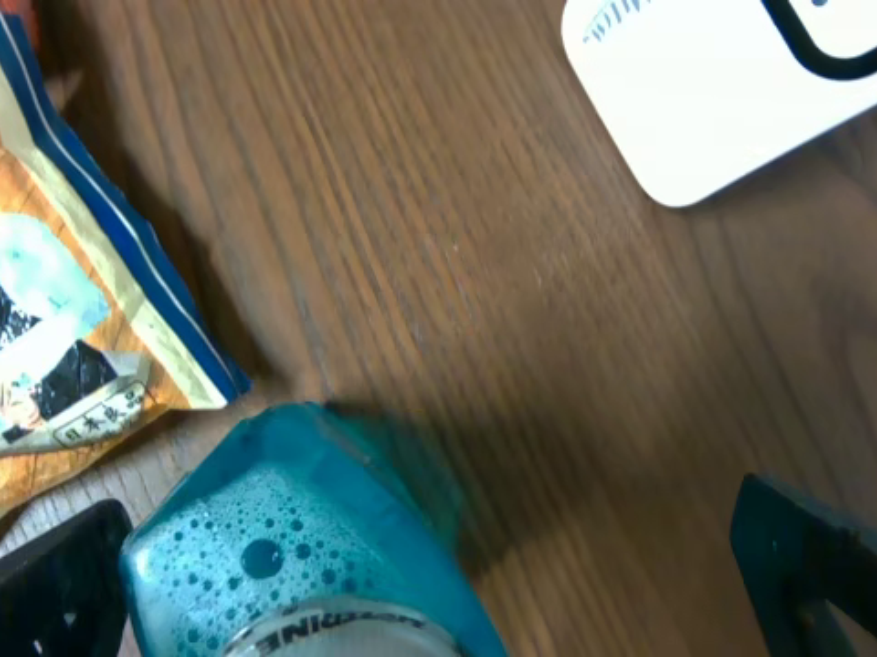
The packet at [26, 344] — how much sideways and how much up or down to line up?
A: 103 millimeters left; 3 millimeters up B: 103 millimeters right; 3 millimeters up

A

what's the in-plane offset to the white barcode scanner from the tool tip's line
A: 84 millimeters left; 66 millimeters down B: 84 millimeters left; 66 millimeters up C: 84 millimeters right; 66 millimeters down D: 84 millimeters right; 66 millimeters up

D

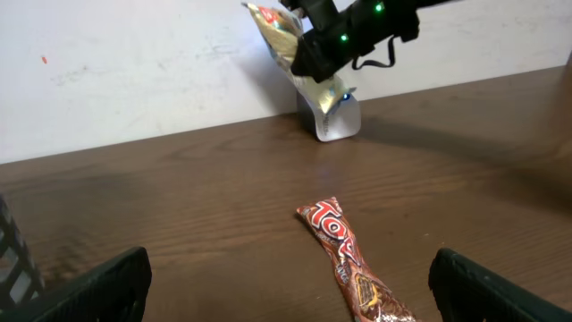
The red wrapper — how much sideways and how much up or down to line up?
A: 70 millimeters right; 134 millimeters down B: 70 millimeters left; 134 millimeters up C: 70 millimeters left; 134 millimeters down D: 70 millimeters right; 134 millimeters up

A

